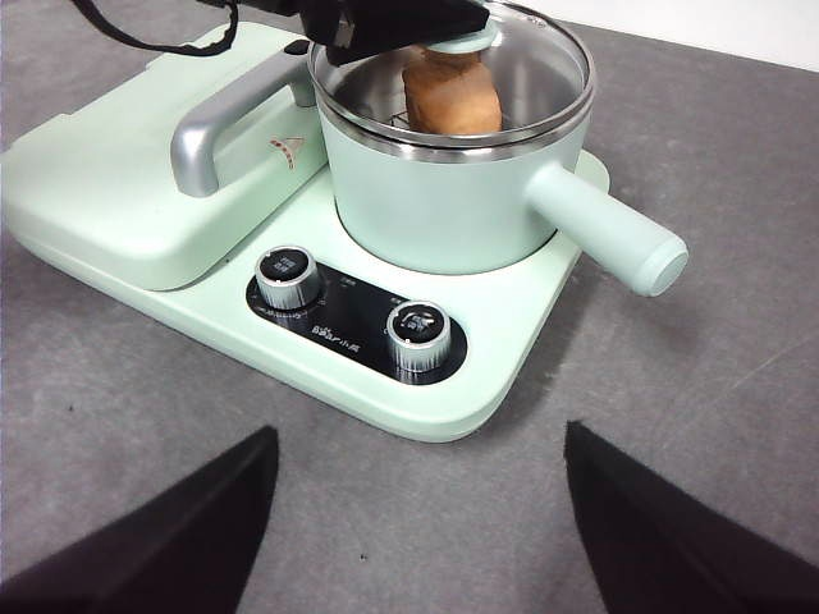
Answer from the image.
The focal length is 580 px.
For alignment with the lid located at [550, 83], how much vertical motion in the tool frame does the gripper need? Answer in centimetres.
7.0 up
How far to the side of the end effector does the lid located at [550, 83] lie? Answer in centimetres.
7.8 right
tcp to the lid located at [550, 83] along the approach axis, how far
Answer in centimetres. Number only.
26.7
